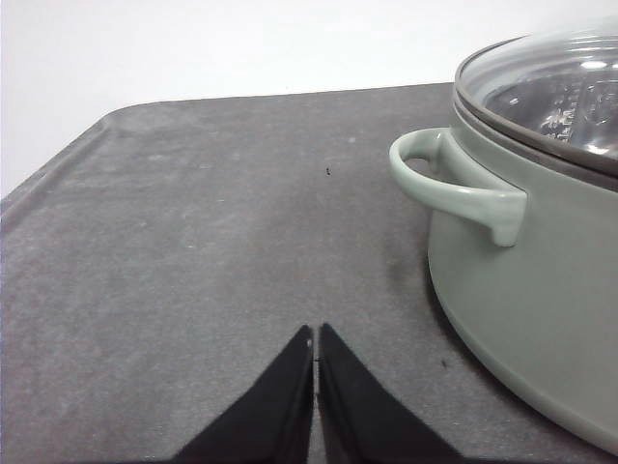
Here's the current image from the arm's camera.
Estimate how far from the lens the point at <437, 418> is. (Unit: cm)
Looks like 23.0 cm.

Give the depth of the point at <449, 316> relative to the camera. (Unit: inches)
The camera is 9.8 in from the point at <449, 316>.

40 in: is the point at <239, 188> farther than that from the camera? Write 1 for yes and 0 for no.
0

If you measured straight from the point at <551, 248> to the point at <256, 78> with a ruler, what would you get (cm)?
~63.0 cm

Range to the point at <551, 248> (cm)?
Roughly 16.5 cm from the viewpoint.

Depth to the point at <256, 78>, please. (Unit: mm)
Its depth is about 709 mm.

